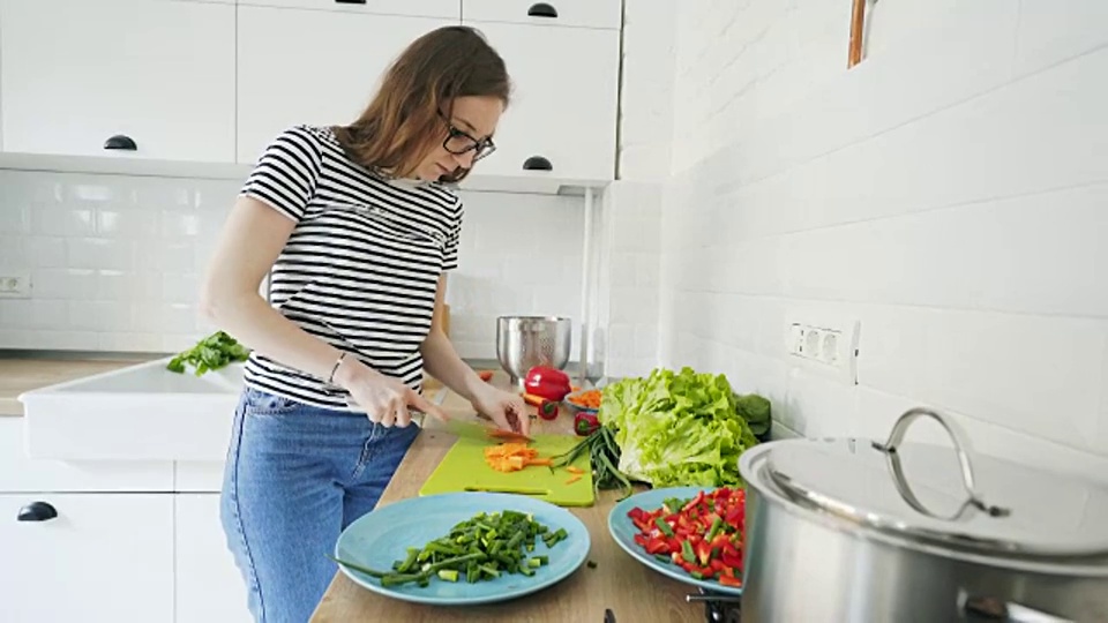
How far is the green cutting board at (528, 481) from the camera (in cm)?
92.4
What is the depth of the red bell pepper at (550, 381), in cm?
152.1
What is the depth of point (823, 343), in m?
0.911
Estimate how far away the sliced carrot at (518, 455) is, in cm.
101.1
